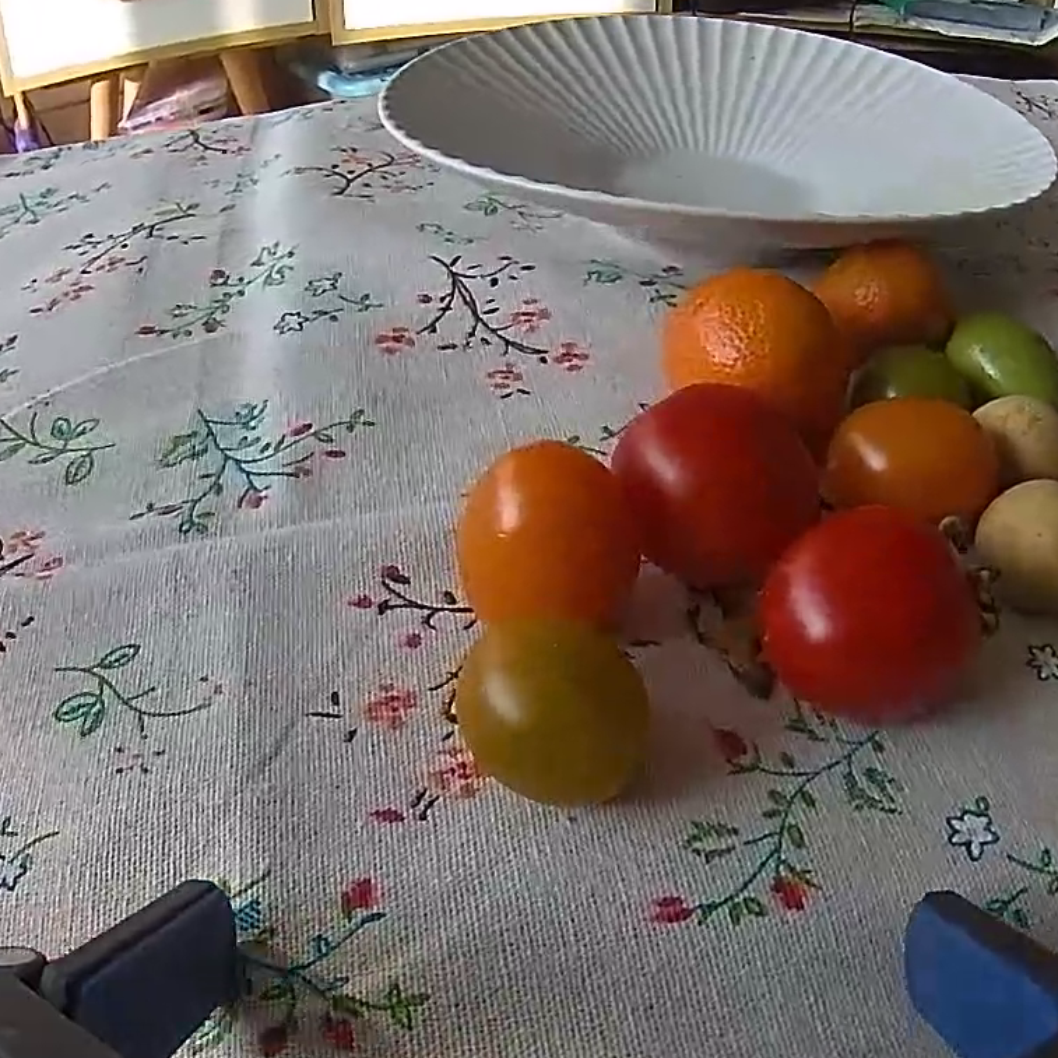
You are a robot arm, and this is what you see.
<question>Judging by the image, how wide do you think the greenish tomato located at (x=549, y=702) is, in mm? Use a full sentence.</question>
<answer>Measured across, the greenish tomato located at (x=549, y=702) comes to 29 millimeters.</answer>
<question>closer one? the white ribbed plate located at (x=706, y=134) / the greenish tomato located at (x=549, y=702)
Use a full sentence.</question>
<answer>Looking at the white ribbed plate located at (x=706, y=134) and the greenish tomato located at (x=549, y=702), what sits nearer the lens is the greenish tomato.</answer>
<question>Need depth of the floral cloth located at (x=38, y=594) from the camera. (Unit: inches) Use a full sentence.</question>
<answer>From where the picture was taken, the floral cloth located at (x=38, y=594) is about 7.6 inches away.</answer>
